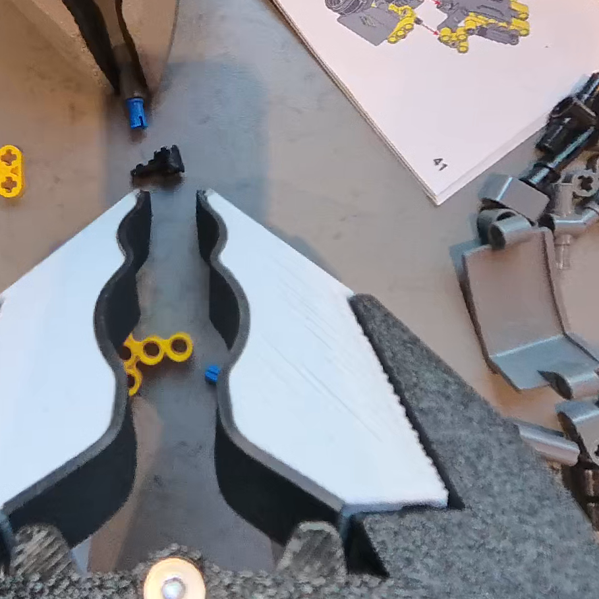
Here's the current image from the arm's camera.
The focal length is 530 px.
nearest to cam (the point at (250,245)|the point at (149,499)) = point at (250,245)
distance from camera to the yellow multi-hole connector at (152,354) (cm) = 15.2
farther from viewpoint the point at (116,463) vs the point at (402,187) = point at (402,187)
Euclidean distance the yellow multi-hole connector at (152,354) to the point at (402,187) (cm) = 8.8
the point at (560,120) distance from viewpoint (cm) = 16.4
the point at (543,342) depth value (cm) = 16.9
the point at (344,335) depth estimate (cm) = 9.3
